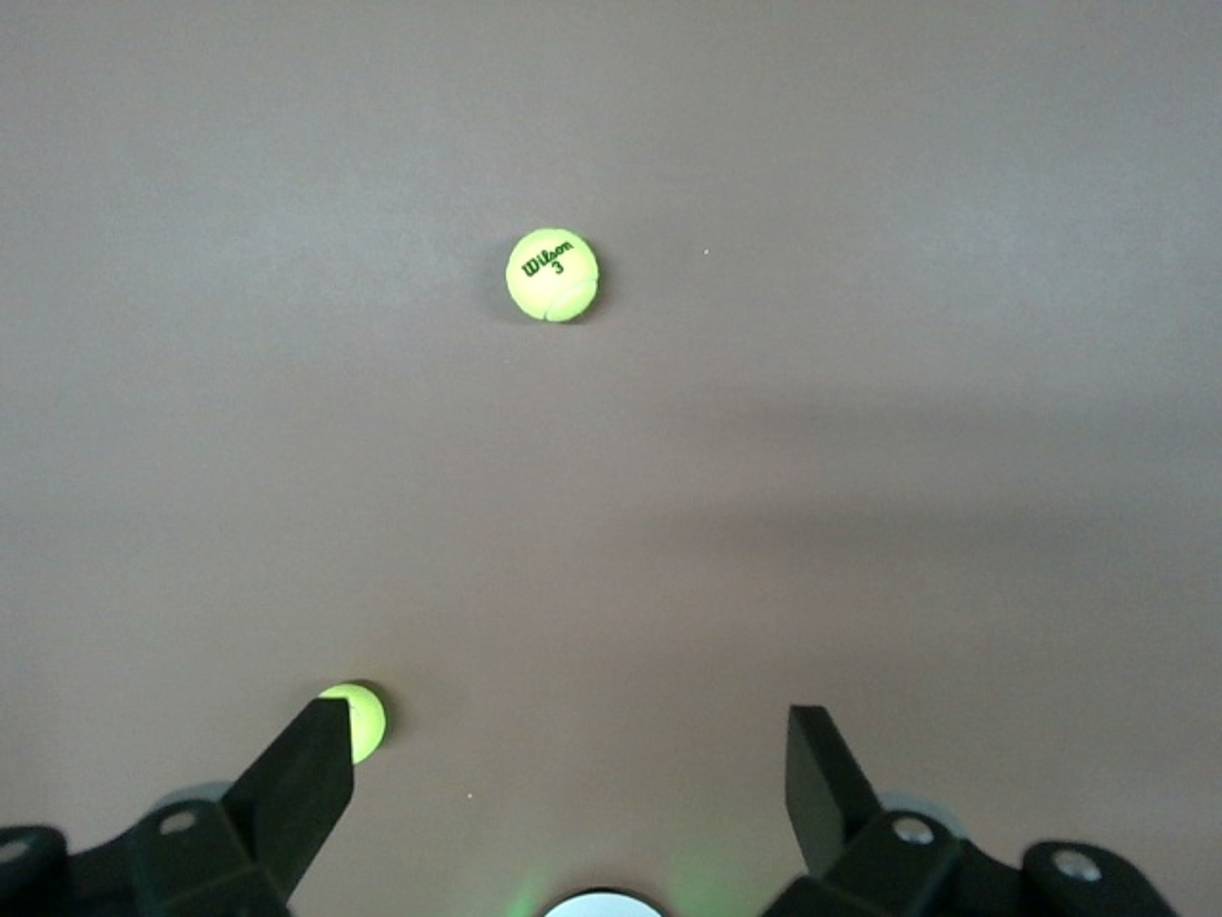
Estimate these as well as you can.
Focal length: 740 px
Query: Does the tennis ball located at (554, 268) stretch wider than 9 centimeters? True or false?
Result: false
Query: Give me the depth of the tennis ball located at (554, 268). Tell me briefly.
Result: Looks like 53.4 centimeters.
